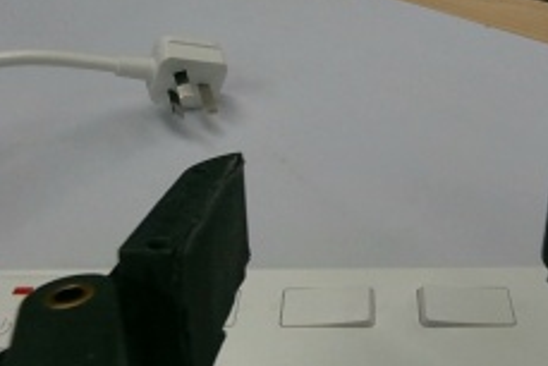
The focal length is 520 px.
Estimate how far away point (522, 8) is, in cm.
39.9
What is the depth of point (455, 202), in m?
0.231
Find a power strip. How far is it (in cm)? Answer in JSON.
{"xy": [396, 355], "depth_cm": 15.4}
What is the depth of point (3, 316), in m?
0.165
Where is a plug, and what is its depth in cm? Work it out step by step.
Location: (187, 77)
Edges: (181, 116), (193, 40)
Span in the image = √((193 - 181)² + (116 - 40)²) = 77 px
Actual span ≈ 3.9 cm
Distance from the camera = focal length · actual span / span in the image = 520 · 3.9 / 77 = 26.3 cm
